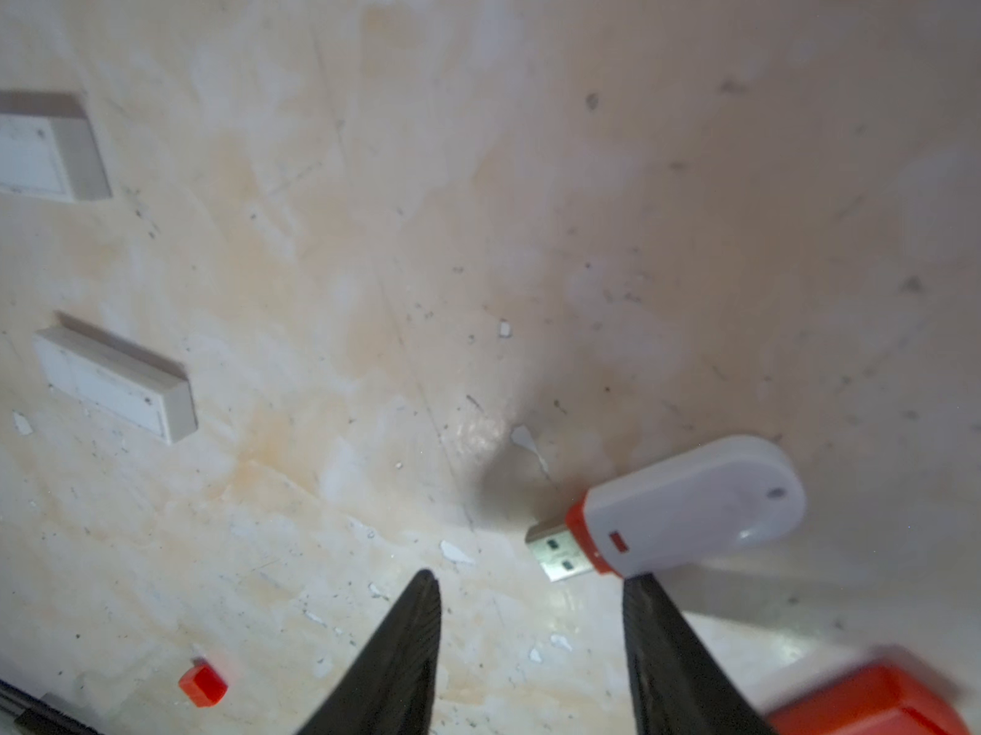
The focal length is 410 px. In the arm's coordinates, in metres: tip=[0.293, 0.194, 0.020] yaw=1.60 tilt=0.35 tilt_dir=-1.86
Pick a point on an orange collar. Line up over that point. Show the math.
Orange collar: at (585, 539)
Spot straight below the gripper: (545, 560)
Offset right in the image ≈ 0.010 m
Offset up in the image ≈ 0.012 m
Image right, in the arm's axes = (cos(yaw), sin(yaw)) = (cos(1.60), sin(1.60)) = (-0.029, 1.000)
Image up, in the arm's axes = (-sin(yaw), cos(yaw)) = (-1.000, -0.029)
Move = offset right × image right + offset up × image up = 0.010 × (-0.029, 1.000) + 0.012 × (-1.000, -0.029) = (-0.012, 0.010) m
New position = tip + move = (0.293, 0.194) + (-0.012, 0.010) = (0.281, 0.204) m
Length of the move = √((-0.012)² + 0.010²) = 0.016 m
Lined up before moving (within 0.02 m)? 0.016 < 0.02, so yes
